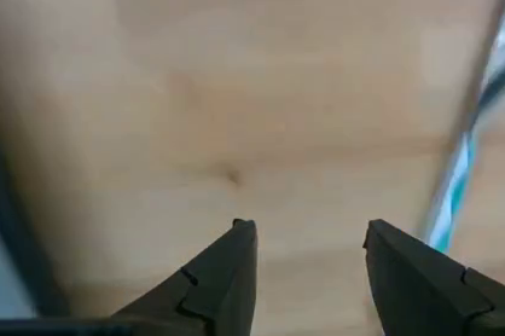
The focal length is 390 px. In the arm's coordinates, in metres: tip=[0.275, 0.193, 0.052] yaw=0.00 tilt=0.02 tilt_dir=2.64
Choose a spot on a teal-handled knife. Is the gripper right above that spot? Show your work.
Teal-handled knife: at (453, 193)
Where the gripper would land: (311, 166)
Offset right in the image ≈ 0.064 m
Offset up in the image ≈ -0.013 m
Image right, in the arm's axes = (cos(yaw), sin(yaw)) = (cos(0.00), sin(0.00)) = (1.000, 0.000)
Image up, in the arm's axes = (-sin(yaw), cos(yaw)) = (0.000, 1.000)
Move = offset right × image right + offset up × image up = 0.064 × (1.000, 0.000) + (-0.013) × (0.000, 1.000) = (0.064, -0.013) m
Goal = tip + move = (0.275, 0.193) + (0.064, -0.013) = (0.339, 0.180) m
Distance to move = √(0.064² + (-0.013)²) = 0.065 m
Lined up (within 0.02 m)? 0.065 ≥ 0.02, so no
